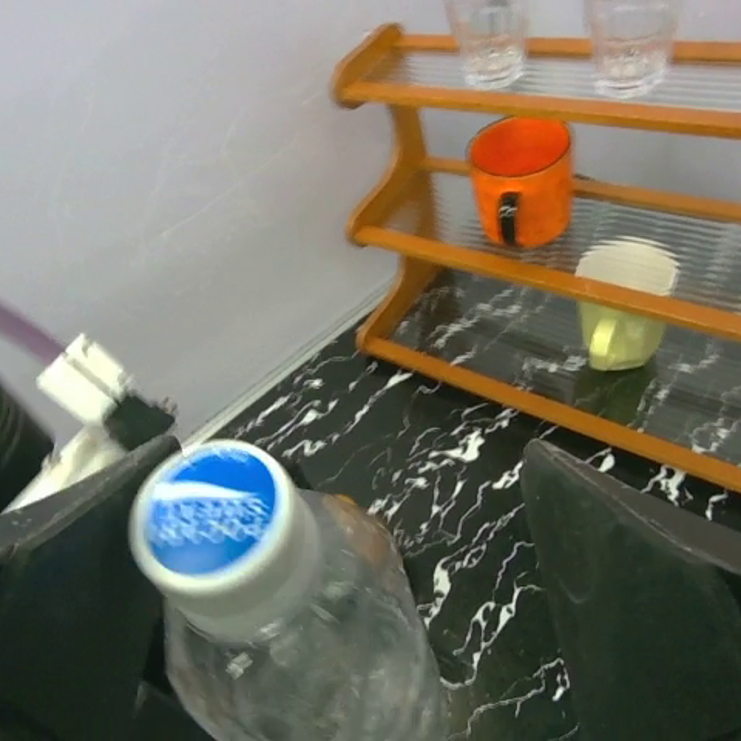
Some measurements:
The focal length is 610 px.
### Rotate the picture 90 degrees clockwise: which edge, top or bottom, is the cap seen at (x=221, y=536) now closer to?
top

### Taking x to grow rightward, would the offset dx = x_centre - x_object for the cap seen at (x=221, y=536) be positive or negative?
positive

